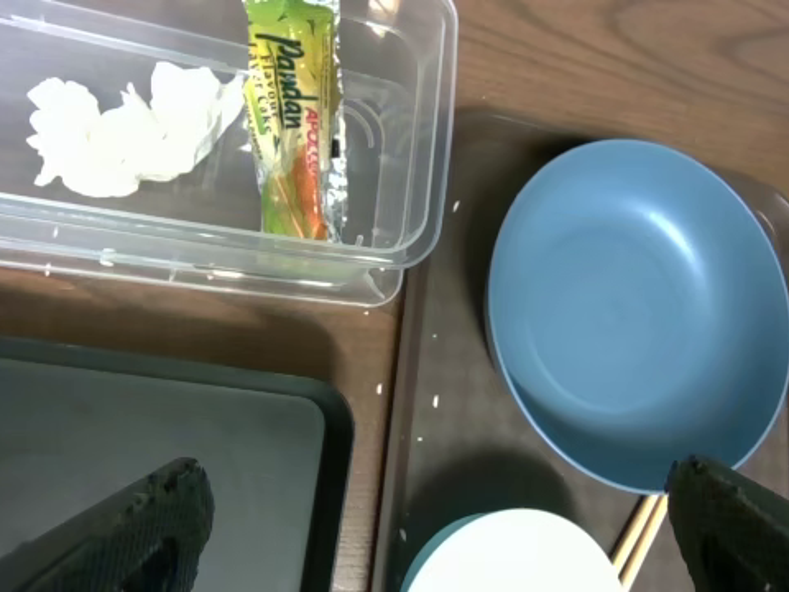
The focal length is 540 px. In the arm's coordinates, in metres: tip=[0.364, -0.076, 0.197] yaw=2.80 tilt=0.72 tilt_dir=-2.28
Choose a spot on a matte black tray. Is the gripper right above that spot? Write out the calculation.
Matte black tray: at (46, 421)
Going straight down, the gripper lands at: (318, 434)
Error right in the picture: about -0.126 m
Error up in the picture: about 0.006 m
Picture right, in the arm's axes = (cos(yaw), sin(yaw)) = (cos(2.80), sin(2.80)) = (-0.942, 0.335)
Picture up, in the arm's axes = (-sin(yaw), cos(yaw)) = (-0.335, -0.942)
Move = error right * picture right + error up * picture up = -0.126 * (-0.942, 0.335) + 0.006 * (-0.335, -0.942) = (0.117, -0.048) m
New position = tip + move = (0.364, -0.076) + (0.117, -0.048) = (0.481, -0.124) m
Distance to move = sqrt(0.117^2 + (-0.048)^2) = 0.126 m
Lined up (within 0.02 m)? 0.126 >= 0.02, so no
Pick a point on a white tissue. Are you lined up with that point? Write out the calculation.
White tissue: at (138, 142)
Going straight down, the gripper lands at: (318, 434)
Error right in the picture: about -0.095 m
Error up in the picture: about 0.136 m
Picture right, in the arm's axes = (cos(yaw), sin(yaw)) = (cos(2.80), sin(2.80)) = (-0.942, 0.335)
Picture up, in the arm's axes = (-sin(yaw), cos(yaw)) = (-0.335, -0.942)
Move = error right * picture right + error up * picture up = -0.095 * (-0.942, 0.335) + 0.136 * (-0.335, -0.942) = (0.044, -0.160) m
New position = tip + move = (0.364, -0.076) + (0.044, -0.160) = (0.408, -0.236) m
Distance to move = sqrt(0.044^2 + (-0.160)^2) = 0.166 m
Lined up (within 0.02 m)? 0.166 >= 0.02, so no
